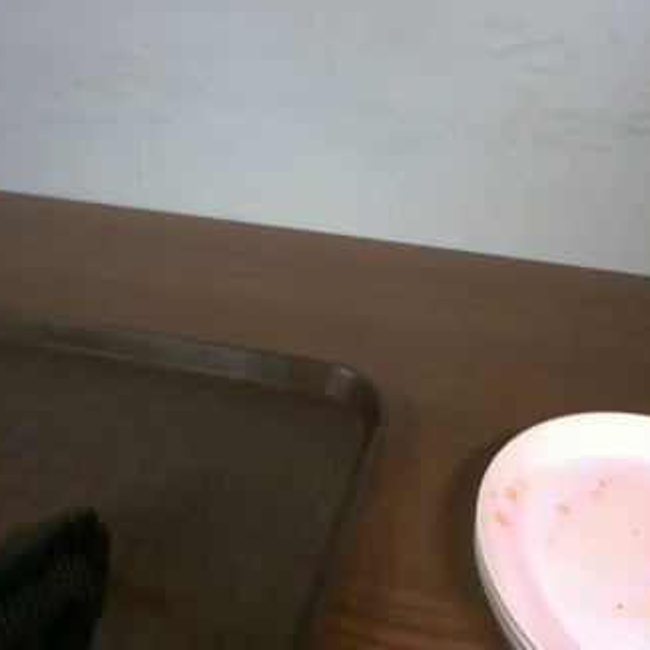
Are my fingertips within 25 inches of the white dirty plate at column 617, row 495? Format: JSON
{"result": true}
